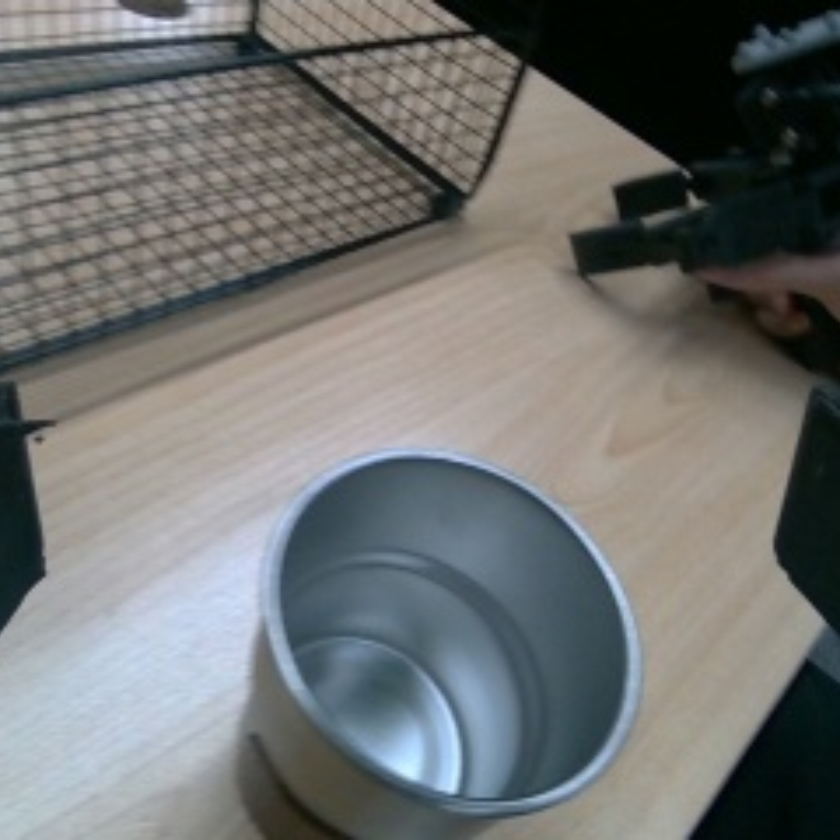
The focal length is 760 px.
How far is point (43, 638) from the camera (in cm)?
20.9
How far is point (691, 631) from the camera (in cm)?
26.6
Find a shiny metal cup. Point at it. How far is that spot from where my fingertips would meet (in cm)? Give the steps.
Where the fingertips would meet: pixel (425, 470), depth ≈ 11.4 cm
Shiny metal cup: pixel (446, 705), depth ≈ 21.9 cm
Forward = object depth − fingertip depth = 21.9 − 11.4 = 10.5 cm
Right of the fingertips ≈ 1.5 cm
Down from the fingertips ≈ 7.5 cm
Straight-line distance = √(forward² + right² + down²) = √(10.5² + 1.5² + 7.5²) = 13.0 cm
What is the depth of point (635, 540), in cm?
28.8
